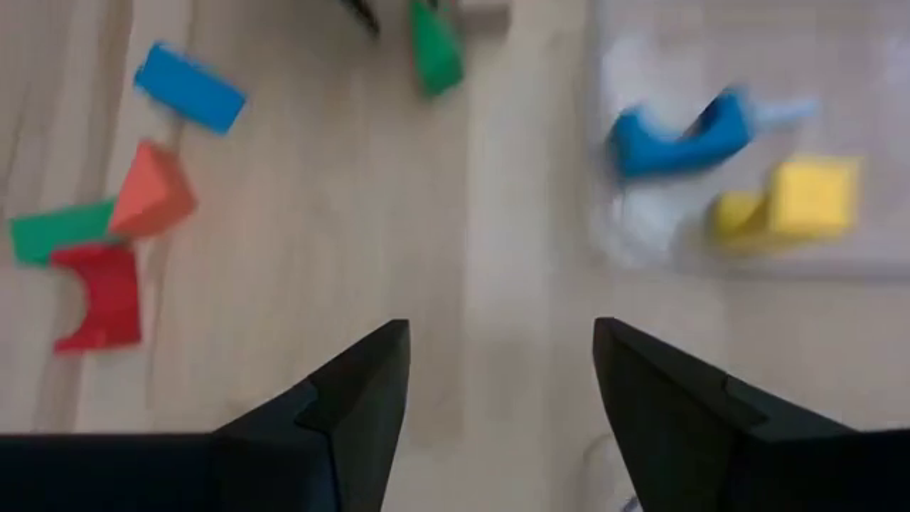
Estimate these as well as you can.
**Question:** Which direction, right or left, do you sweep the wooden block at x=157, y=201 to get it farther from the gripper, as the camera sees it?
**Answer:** left

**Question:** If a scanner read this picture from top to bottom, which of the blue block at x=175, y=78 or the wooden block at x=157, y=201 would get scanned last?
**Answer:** the wooden block

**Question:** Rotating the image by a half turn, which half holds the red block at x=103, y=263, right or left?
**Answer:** right

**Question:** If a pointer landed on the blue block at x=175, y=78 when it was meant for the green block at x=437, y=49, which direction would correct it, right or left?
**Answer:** right

